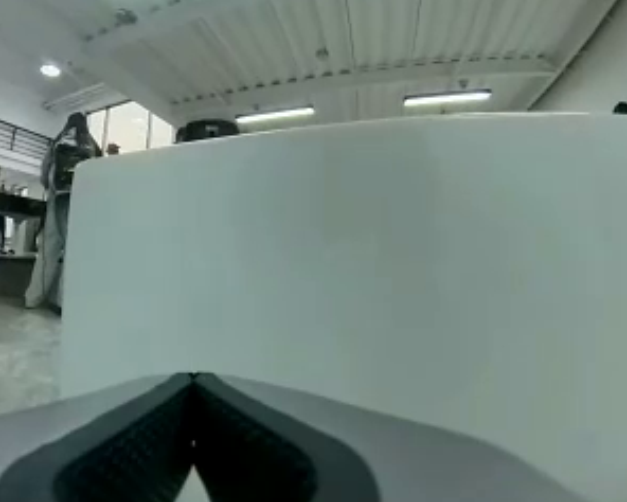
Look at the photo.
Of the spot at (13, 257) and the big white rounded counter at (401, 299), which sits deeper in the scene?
spot at (13, 257)
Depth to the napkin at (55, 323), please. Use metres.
Not found.
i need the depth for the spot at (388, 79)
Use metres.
4.09
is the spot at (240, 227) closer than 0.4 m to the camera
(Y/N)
Y.
